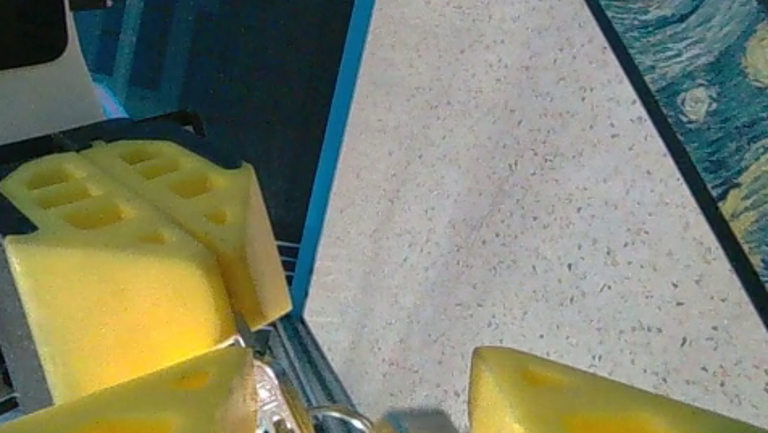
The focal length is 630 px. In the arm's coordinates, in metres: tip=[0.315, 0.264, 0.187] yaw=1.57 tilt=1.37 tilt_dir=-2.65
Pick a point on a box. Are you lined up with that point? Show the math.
Box: at (755, 41)
Where the gripper would land if lowered vertically: right of the image
Error right in the image ≈ 0.025 m (measured parallel to the ground, though from here the point appears left of the landing spot)
Error up in the image ≈ 0.077 m
Image right, in the arm's axes = (cos(yaw), sin(yaw)) = (cos(1.57), sin(1.57)) = (0.001, 1.000)
Image up, in the arm's axes = (-sin(yaw), cos(yaw)) = (-1.000, 0.001)
Move = error right · image right + error up · image up = 0.025 · (0.001, 1.000) + 0.077 · (-1.000, 0.001) = (-0.077, 0.025) m
Target = tip + move = (0.315, 0.264) + (-0.077, 0.025) = (0.238, 0.289) m
Distance to move = √((-0.077)² + 0.025²) = 0.081 m
Lined up (within 0.02 m)? 0.081 ≥ 0.02, so no
